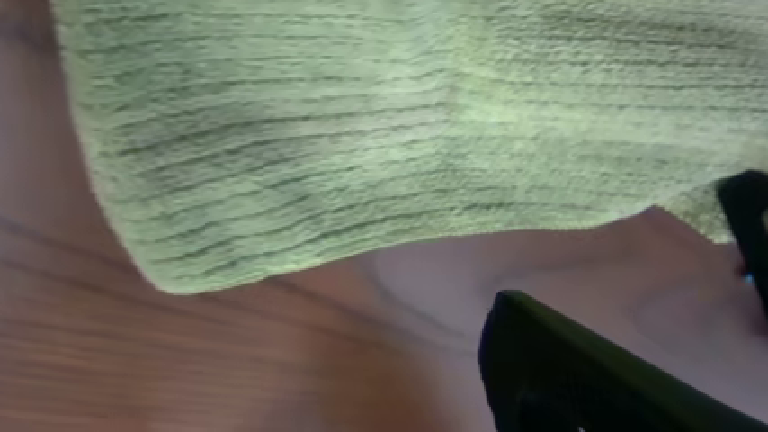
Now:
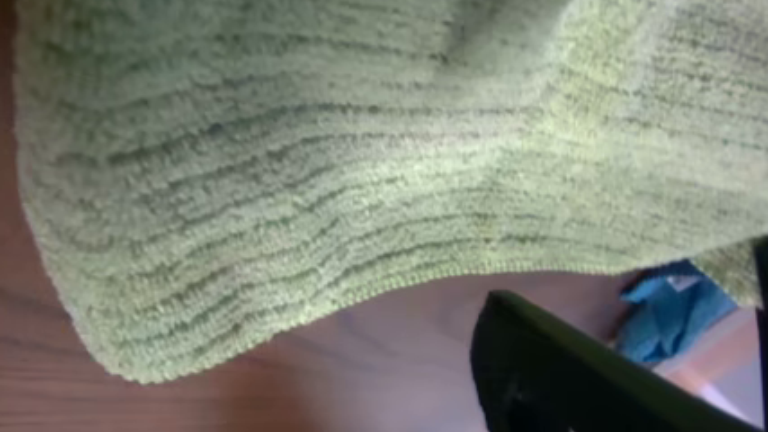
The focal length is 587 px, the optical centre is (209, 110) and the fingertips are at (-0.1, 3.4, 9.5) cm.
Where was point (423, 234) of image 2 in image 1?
[393, 208]
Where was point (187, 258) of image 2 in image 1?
[182, 212]
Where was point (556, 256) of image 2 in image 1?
[526, 217]
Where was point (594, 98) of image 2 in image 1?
[493, 90]
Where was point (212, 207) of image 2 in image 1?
[191, 181]
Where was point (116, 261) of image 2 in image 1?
[136, 209]
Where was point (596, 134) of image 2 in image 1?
[513, 115]
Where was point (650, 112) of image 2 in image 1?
[546, 94]
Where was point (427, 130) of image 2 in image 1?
[358, 128]
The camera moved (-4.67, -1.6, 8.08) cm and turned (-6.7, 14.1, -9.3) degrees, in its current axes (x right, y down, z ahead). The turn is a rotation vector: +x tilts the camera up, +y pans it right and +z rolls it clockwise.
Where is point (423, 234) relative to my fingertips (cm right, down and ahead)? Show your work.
Match in image 1: (393, 208)
Lens distortion: small
Without the rotation = (393, 208) rotated by (6.7, -14.1, 9.3) degrees = (230, 151)
Shift in x = 230 - 423 = -193 px
Pixels from centre = 230 - 209 = 21 px
Depth = (focal length * move right - pixels from centre * move ahead) / shift = (587 * (-4.67) - 21 * 8.08) / (-193) = (-2741.29 - 169.68) / (-193) = -2910.97 / (-193) = 15.1 cm
Right of the camera = (x - centre x) * depth / focal length = (423 - 209) * 15.1 / 587 = 5.5 cm
Down from the camera = (y - centre y) * depth / focal length = (234 - 110) * 15.1 / 587 = 3.2 cm
Offset = (right, down, depth) - fingertips = (5.5, 3.2, 15.1) - (-0.1, 3.4, 9.5) = (5.6, -0.2, 5.6) cm
Between the fingers? no
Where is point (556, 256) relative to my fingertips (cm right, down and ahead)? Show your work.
Match in image 1: (526, 217)
Lens distortion: small
Without the rotation = (526, 217) rotated by (6.7, -14.1, 9.3) degrees = (342, 174)
Shift in x = 342 - 556 = -214 px
Pixels from centre = 342 - 209 = 133 px
Depth = (focal length * move right - pixels from centre * move ahead) / shift = (587 * (-4.67) - 133 * 8.08) / (-214) = (-2741.29 - 1074.64) / (-214) = -3815.93 / (-214) = 17.8 cm
Right of the camera: about 10.7 cm
Down from the camera: about 4.5 cm
Offset = (right, down, depth) - fingertips = (10.7, 4.5, 17.8) - (-0.1, 3.4, 9.5) = (10.8, 1.1, 8.3) cm
Between the fingers? no
